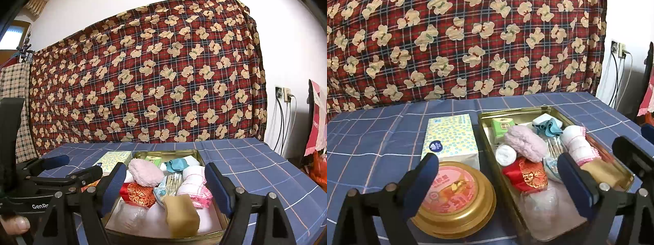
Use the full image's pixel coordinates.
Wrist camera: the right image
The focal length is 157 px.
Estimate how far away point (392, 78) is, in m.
0.427
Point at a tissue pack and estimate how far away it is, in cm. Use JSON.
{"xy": [450, 138], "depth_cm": 25.4}
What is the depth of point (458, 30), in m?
0.429
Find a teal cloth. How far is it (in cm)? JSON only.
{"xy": [549, 128], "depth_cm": 27.7}
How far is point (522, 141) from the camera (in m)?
0.216
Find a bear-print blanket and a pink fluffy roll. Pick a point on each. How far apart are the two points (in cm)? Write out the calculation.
Bear-print blanket: pixel (450, 13), depth ~ 39.1 cm
Pink fluffy roll: pixel (525, 142), depth ~ 21.6 cm
Offset in the image plane ~ 38.4 cm
Depth offset = 39.1 - 21.6 = 17.5 cm
Straight-line distance = sqrt(offset in the image plane**2 + depth offset**2) = sqrt(38.4**2 + 17.5**2) = 42.2 cm
